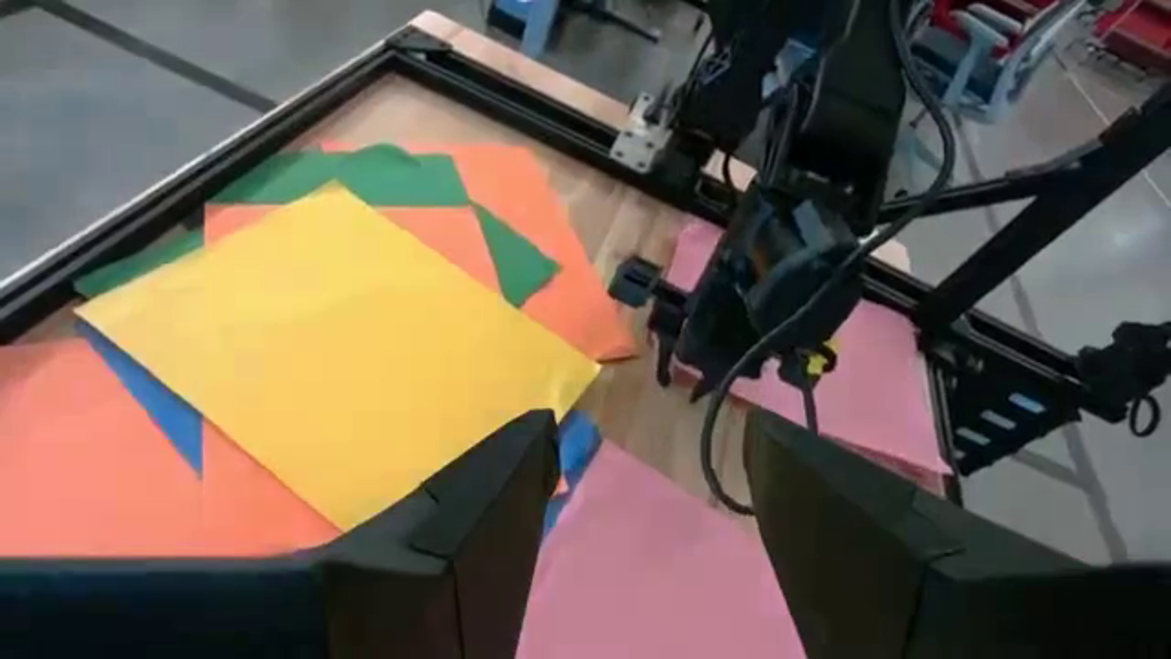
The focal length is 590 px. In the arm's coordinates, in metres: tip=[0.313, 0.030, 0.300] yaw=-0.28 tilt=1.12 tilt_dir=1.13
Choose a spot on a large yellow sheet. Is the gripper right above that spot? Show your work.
Large yellow sheet: pixel (339, 339)
Where the gripper would land: below the image
Gap right in the image ≈ -0.118 m
Gap up in the image ≈ 0.252 m
Image right, in the arm's axes = (cos(yaw), sin(yaw)) = (cos(-0.28), sin(-0.28)) = (0.961, -0.276)
Image up, in the arm's axes = (-sin(yaw), cos(yaw)) = (0.276, 0.961)
Move = gap right · image right + gap up · image up = -0.118 · (0.961, -0.276) + 0.252 · (0.276, 0.961) = (-0.044, 0.275) m
Goal = tip + move = (0.313, 0.030) + (-0.044, 0.275) = (0.269, 0.305) m
Distance to move = √((-0.044)² + 0.275²) = 0.278 m
Lined up (within 0.02 m)? 0.278 ≥ 0.02, so no
